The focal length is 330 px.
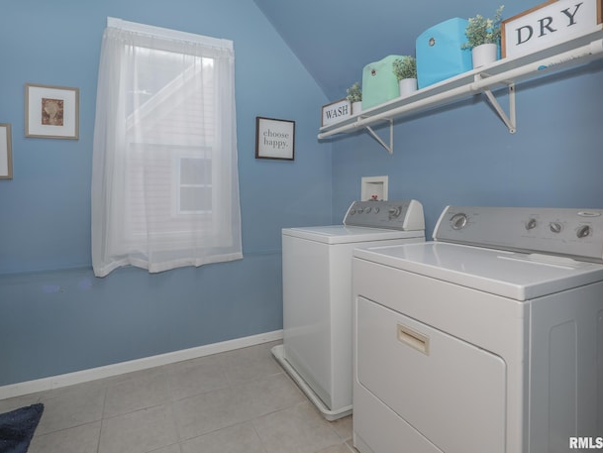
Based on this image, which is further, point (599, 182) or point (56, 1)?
point (56, 1)

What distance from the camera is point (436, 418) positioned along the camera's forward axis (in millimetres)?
1068

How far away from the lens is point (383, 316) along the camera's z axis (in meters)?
1.28

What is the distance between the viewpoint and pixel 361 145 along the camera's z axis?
2.49 meters

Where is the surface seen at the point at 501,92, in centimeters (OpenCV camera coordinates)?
(92, -62, 153)

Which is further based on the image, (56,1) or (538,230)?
(56,1)

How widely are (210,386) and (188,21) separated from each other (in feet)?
7.90

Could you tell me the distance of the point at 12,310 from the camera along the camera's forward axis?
186 cm

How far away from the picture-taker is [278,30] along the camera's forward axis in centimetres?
256

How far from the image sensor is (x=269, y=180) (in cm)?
262

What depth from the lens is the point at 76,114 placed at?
1982mm

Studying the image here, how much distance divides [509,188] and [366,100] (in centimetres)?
96

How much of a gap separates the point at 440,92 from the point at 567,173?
0.67m

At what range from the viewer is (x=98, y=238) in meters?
1.99

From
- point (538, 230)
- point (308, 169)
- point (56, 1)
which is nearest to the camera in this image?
point (538, 230)

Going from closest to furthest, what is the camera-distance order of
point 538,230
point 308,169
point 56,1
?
point 538,230 < point 56,1 < point 308,169

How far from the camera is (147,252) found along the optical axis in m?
2.14

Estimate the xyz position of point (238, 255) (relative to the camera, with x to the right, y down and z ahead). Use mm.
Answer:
(-471, 213, 2434)

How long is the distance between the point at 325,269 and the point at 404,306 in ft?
1.81

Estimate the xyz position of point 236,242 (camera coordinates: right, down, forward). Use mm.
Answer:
(-484, 117, 2424)

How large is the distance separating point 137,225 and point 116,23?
1.26m

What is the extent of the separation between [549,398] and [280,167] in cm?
217

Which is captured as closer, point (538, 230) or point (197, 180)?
point (538, 230)
